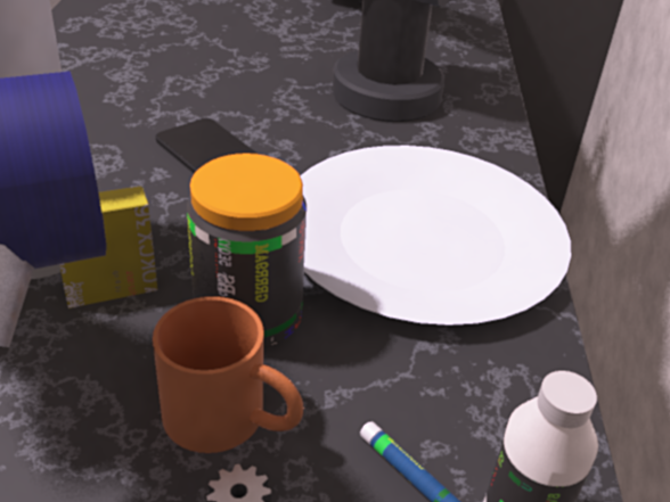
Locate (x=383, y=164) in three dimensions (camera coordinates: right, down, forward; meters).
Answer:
(0.050, -0.090, 0.795)

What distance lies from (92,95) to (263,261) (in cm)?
46.2

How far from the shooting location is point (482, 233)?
0.730 metres

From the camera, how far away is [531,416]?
43.2cm

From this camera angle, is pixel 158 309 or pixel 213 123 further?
pixel 213 123

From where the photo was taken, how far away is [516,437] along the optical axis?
1.433 feet

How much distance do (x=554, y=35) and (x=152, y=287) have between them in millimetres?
1380

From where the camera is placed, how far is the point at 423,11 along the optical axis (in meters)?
0.849

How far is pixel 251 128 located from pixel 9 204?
0.549 meters

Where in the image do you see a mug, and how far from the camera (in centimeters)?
(219, 394), 49.1 centimeters

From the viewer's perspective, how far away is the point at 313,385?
1.894ft

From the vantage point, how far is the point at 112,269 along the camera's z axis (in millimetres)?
617

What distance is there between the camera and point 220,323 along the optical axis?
0.542m

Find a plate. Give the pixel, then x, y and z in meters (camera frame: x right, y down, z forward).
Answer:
(431, 235), at (0.091, -0.015, 0.724)

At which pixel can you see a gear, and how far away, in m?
(238, 498), 0.497 m

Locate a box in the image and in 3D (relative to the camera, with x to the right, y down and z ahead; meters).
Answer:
[122, 253], at (-0.166, 0.002, 0.611)

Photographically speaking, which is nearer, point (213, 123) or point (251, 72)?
point (213, 123)

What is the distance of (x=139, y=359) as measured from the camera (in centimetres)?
58.8

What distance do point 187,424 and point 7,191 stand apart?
233 millimetres

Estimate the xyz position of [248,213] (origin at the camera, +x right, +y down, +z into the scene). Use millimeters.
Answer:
(-58, -25, 520)
